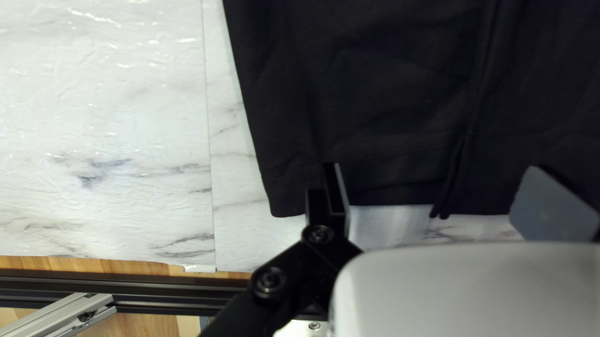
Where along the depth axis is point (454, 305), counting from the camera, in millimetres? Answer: 66 millimetres
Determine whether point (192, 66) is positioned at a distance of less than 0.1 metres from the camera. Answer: no
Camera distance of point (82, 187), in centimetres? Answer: 21.2 centimetres
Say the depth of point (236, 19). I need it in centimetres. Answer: 15.6 centimetres
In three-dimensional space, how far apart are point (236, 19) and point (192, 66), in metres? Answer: 0.037 metres
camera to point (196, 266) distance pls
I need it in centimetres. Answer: 24.2 centimetres
